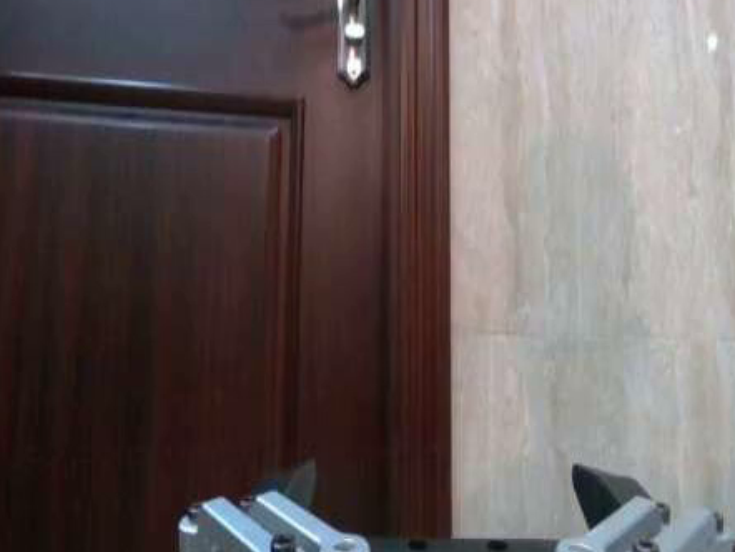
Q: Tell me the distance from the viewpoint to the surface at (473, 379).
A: 26.8in from the camera.
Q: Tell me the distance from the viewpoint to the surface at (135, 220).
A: 30.7in from the camera.
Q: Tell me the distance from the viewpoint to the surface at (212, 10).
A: 32.4in from the camera.
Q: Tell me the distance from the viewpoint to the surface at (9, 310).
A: 29.8in from the camera.
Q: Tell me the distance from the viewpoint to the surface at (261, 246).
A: 31.0in from the camera.
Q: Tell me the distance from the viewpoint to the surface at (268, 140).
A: 31.8in from the camera.
